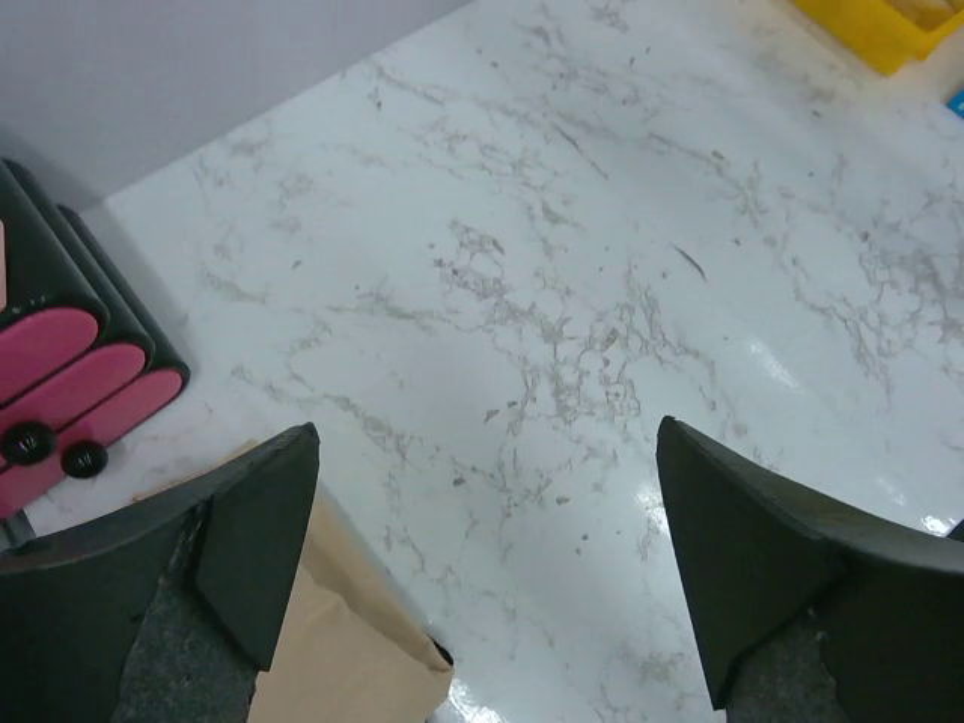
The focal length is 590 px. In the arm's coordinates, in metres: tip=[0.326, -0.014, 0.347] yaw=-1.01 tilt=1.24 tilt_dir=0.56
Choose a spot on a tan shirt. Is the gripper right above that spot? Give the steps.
Tan shirt: at (339, 655)
Spot straight below the gripper: (490, 538)
Gap right in the image ≈ -0.091 m
Gap up in the image ≈ -0.076 m
Image right, in the arm's axes = (cos(yaw), sin(yaw)) = (cos(-1.01), sin(-1.01)) = (0.532, -0.847)
Image up, in the arm's axes = (-sin(yaw), cos(yaw)) = (0.847, 0.532)
Move = gap right × image right + gap up × image up = -0.091 × (0.532, -0.847) + (-0.076) × (0.847, 0.532) = (-0.113, 0.037) m
Target = tip + move = (0.326, -0.014) + (-0.113, 0.037) = (0.213, 0.023) m
Distance to move = √((-0.113)² + 0.037²) = 0.119 m
Lined up (within 0.02 m)? 0.119 ≥ 0.02, so no
